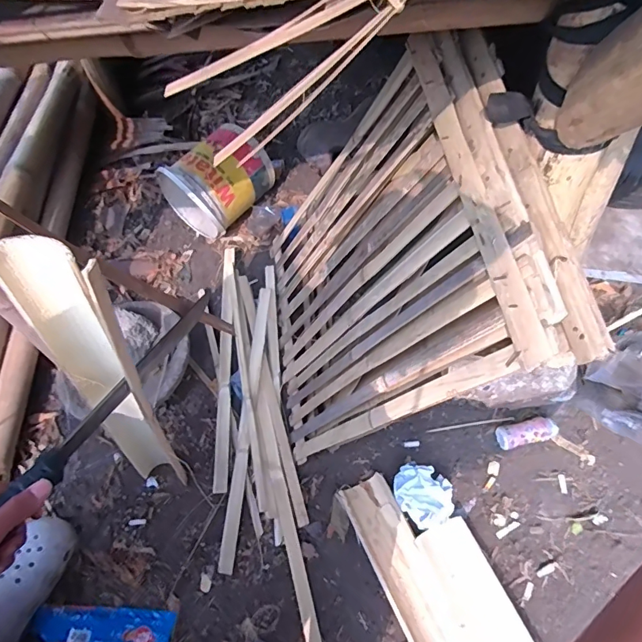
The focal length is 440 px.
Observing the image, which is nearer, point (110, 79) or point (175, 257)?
point (175, 257)

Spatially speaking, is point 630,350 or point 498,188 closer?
point 498,188

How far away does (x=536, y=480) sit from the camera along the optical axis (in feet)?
2.253

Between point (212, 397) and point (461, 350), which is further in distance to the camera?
point (212, 397)

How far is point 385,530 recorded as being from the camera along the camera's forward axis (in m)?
0.682

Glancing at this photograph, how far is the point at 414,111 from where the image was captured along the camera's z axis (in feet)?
1.938

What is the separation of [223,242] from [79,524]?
614 millimetres

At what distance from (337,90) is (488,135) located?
880 millimetres

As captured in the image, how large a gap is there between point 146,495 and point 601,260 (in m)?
0.928

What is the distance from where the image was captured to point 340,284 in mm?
700

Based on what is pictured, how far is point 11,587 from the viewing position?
645 mm

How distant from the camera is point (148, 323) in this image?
833 mm

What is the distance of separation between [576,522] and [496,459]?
0.439ft

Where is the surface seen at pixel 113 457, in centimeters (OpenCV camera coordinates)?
(-37.4, 24.6, 79.8)

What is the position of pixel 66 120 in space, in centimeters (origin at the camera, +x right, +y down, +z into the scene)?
(-63.6, -50.2, 110.9)

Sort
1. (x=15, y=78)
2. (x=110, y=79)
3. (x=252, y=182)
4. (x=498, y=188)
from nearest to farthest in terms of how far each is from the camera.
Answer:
(x=498, y=188)
(x=252, y=182)
(x=15, y=78)
(x=110, y=79)

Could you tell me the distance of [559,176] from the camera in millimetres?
477

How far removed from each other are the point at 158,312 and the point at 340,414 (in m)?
0.446

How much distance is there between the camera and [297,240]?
0.863 metres

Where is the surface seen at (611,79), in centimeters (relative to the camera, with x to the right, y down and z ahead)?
(22.1, -18.4, 33.7)

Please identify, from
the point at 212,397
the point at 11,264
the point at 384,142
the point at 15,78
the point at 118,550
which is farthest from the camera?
the point at 15,78

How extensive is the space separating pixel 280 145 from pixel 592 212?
803 millimetres

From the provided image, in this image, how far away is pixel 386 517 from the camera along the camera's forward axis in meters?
0.688
